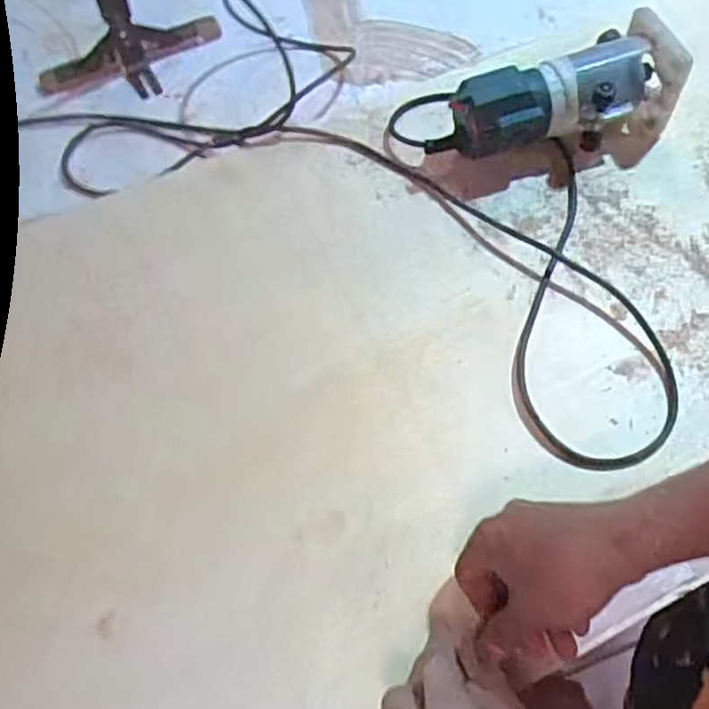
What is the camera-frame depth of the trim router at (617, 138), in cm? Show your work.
Edge pixels: (458, 190), (676, 36)
Real size across the view ≈ 24.9 cm
Size in the image = √((676 − 458)² + (190 − 36)²) = 267 px
Focal length ≈ 700 px
Distance from the camera = focal length × real size / size in the image = 700 × 24.9 / 267 = 65.3 cm
